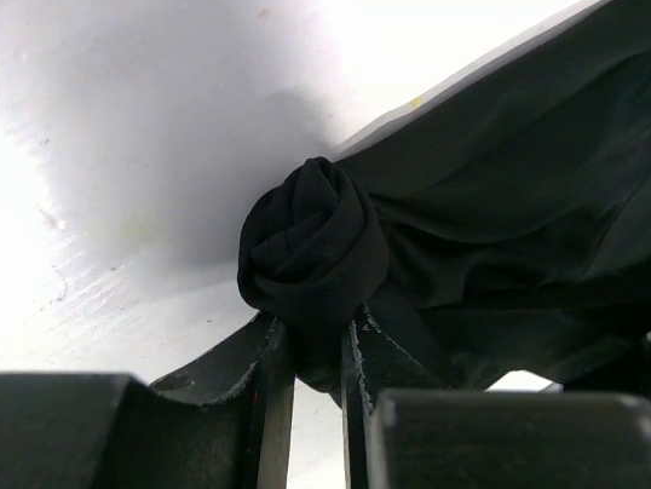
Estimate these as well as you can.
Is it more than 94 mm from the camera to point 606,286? yes
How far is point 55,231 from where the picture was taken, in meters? roughly 0.118 m
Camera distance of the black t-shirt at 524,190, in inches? roughly 7.4 in
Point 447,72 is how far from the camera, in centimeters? roughly 14.5 cm
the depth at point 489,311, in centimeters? roughly 19.5 cm
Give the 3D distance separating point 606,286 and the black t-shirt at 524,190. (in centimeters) roughly 4.8 cm
